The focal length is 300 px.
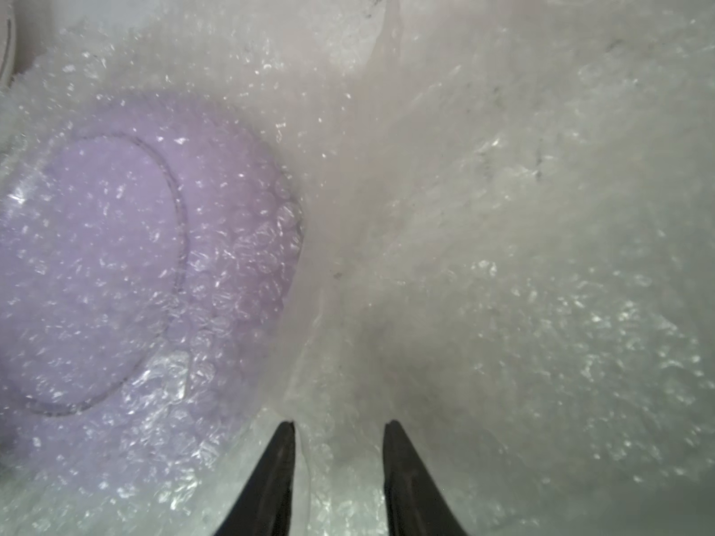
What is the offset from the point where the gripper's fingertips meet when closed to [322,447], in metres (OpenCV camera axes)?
(-0.009, 0.022, 0.033)

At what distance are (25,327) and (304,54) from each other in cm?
17.8

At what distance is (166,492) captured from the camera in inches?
5.02

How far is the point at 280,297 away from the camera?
0.134m

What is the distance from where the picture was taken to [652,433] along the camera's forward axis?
109mm

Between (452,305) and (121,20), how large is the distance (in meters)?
0.274

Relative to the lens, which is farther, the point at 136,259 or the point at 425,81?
the point at 425,81

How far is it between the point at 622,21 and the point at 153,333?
227 millimetres

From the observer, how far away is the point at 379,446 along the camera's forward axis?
0.125 meters

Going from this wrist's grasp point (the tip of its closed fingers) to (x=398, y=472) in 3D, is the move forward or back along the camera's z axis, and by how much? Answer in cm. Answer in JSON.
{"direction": "back", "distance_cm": 2.2}

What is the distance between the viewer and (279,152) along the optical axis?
0.476ft

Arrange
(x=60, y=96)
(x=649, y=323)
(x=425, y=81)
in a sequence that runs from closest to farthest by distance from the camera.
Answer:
(x=649, y=323) < (x=425, y=81) < (x=60, y=96)

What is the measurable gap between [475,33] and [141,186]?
0.544 feet

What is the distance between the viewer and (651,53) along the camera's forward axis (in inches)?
5.01

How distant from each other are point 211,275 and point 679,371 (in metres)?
0.174

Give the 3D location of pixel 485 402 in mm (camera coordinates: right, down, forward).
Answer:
(49, 48, 120)

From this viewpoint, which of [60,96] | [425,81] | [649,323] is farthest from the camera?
[60,96]

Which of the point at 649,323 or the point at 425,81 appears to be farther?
the point at 425,81

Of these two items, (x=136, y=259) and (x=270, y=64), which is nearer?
(x=136, y=259)

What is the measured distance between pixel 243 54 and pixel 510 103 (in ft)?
0.463

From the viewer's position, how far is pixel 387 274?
134 millimetres

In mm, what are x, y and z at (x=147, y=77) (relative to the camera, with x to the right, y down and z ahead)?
(-130, -110, 177)

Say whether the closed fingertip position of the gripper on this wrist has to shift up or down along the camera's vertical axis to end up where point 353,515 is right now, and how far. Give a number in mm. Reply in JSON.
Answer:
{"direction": "down", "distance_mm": 44}

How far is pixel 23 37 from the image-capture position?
0.200m

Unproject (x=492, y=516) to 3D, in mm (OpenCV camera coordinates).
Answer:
(49, 85, 114)

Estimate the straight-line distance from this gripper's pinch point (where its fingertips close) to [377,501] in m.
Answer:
0.048

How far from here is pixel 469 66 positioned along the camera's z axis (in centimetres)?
14.1
